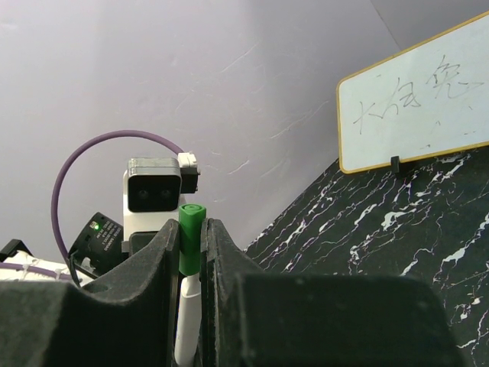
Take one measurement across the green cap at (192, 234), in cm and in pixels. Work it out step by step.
Physical span ≈ 3.1 cm
Edge pixels: (192, 204), (192, 274)
Span in pixels = 274 - 204 = 70 px
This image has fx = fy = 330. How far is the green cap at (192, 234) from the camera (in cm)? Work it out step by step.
Distance = focal length · physical span / span in pixels = 330 · 3.1 / 70 = 14.6 cm
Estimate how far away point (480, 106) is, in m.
0.491
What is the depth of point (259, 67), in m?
0.721
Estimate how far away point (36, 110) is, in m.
0.656
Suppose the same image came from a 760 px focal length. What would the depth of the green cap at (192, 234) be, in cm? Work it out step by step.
Distance = focal length · physical span / span in pixels = 760 · 3.1 / 70 = 33.7 cm
